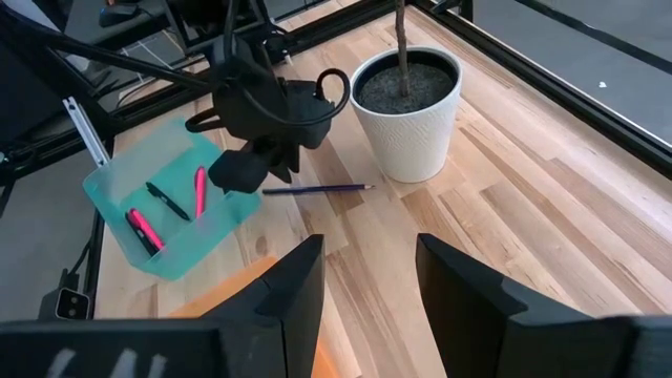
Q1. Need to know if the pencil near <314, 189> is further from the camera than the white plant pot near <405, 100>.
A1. Yes.

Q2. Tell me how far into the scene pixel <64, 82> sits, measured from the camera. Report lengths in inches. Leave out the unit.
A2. 25.4

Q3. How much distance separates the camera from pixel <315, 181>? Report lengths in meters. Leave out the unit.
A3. 0.521

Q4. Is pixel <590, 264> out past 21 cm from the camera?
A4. Yes.

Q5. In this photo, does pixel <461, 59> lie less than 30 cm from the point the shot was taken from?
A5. No.

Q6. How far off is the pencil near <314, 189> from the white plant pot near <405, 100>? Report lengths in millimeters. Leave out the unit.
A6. 188

